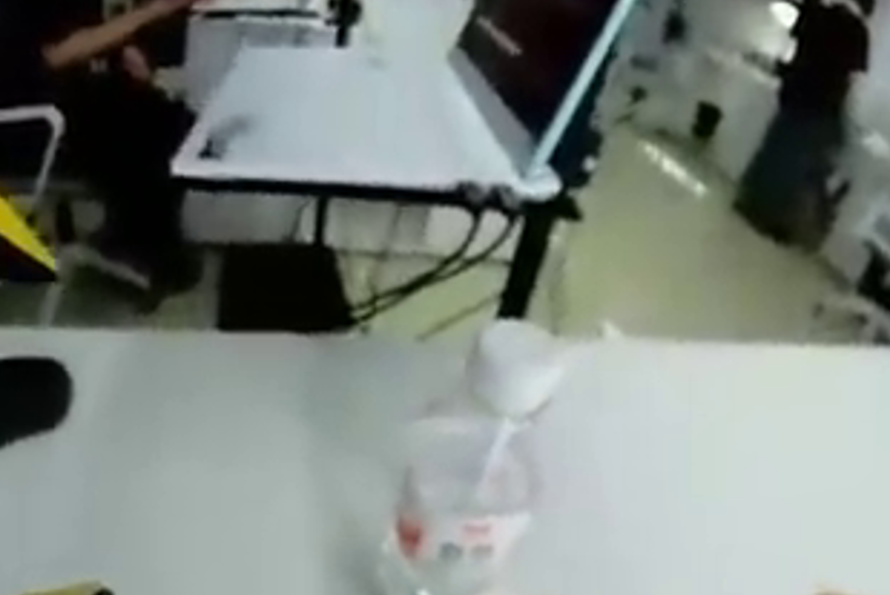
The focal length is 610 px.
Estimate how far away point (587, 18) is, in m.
0.37
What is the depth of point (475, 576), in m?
0.26
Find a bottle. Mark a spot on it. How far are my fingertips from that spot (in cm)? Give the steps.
Where the fingertips would meet: pixel (502, 584), depth ≈ 12.8 cm
Bottle: pixel (469, 467), depth ≈ 22.4 cm
Forward = object depth − fingertip depth = 22.4 − 12.8 = 9.6 cm
Right of the fingertips ≈ -0.5 cm
Down from the fingertips ≈ -0.6 cm
Total distance = √(forward² + right² + down²) = √(9.6² + (-0.5)² + (-0.6)²) = 9.6 cm
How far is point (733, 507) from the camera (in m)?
0.41
